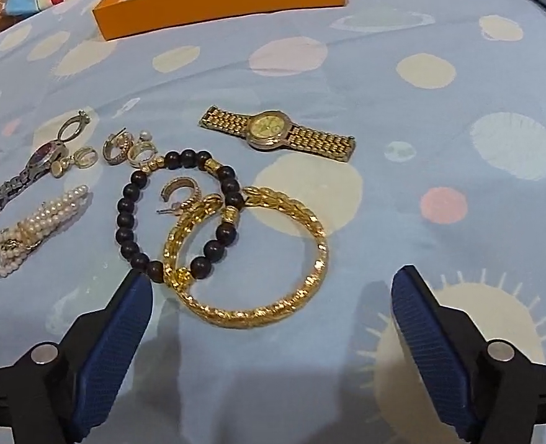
Estimate how far from the lens the gold watch is. Give it in millimetres.

I'd estimate 178 mm.

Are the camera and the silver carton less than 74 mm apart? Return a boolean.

I can't spot any silver carton.

is there a silver watch here
Return a boolean.

True

